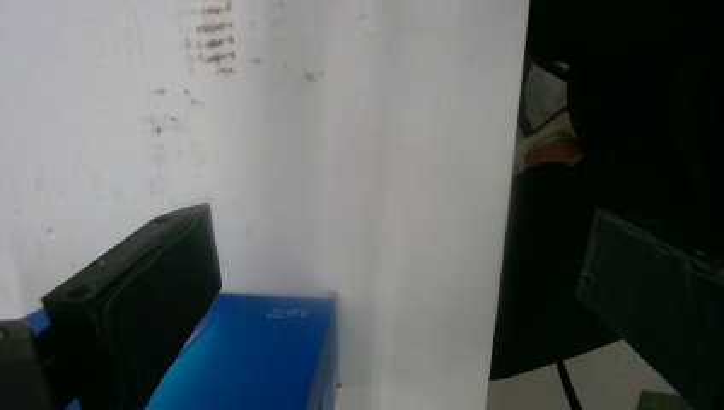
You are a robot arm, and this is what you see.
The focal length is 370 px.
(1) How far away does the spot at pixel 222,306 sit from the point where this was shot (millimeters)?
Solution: Approximately 317 mm.
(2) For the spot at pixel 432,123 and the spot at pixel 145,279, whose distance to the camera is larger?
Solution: The farther one is the spot at pixel 432,123.
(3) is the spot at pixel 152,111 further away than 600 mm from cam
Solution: No.
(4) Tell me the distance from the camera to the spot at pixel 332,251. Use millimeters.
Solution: Close to 325 mm.
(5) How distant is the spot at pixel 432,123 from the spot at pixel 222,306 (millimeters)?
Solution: ~233 mm
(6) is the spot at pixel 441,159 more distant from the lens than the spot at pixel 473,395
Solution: No.
